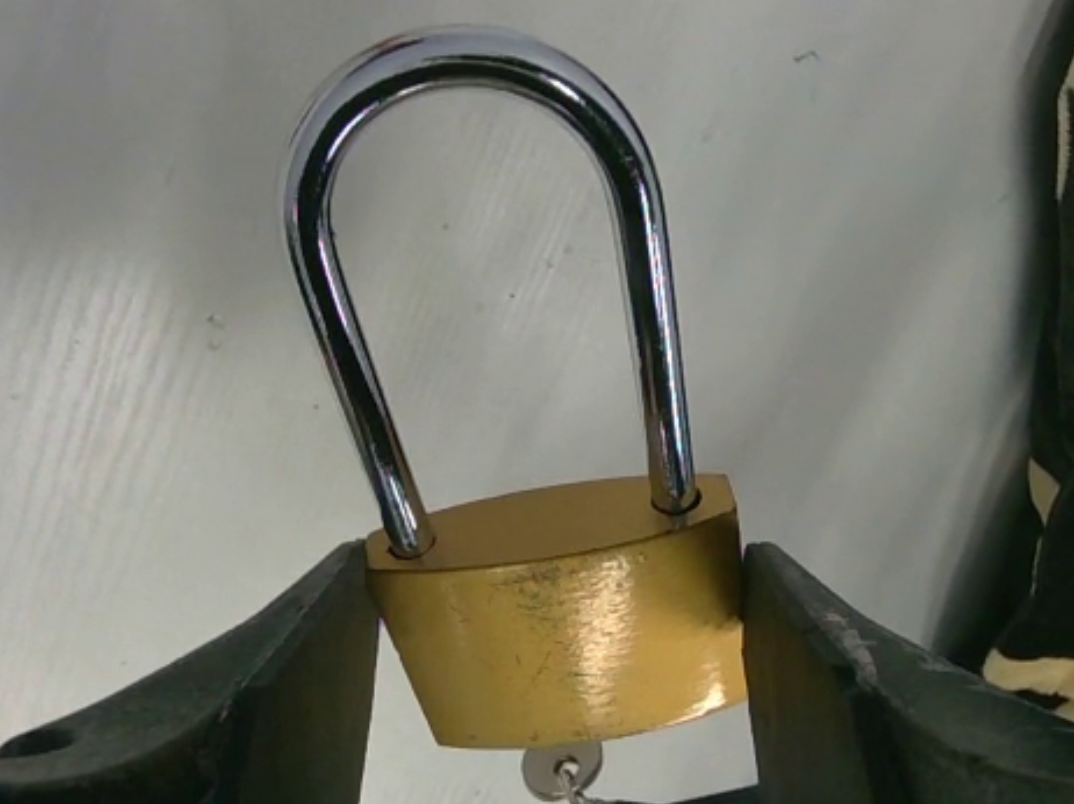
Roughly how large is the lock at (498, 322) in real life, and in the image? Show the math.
Physical size ≈ 10.4 cm
Endpoints: (430, 31), (597, 737)
Apparent size = √((597 - 430)² + (737 - 31)²) = 725 px
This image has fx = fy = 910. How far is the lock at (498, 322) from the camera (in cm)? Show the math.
Distance from the camera = focal length · physical size / apparent size = 910 · 10.4 / 725 = 13.1 cm
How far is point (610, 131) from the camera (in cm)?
10.8
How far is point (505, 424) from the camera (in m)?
0.259
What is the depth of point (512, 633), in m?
0.134
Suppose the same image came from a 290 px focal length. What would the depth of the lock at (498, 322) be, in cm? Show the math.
Distance from the camera = focal length · physical size / apparent size = 290 · 10.4 / 725 = 4.2 cm
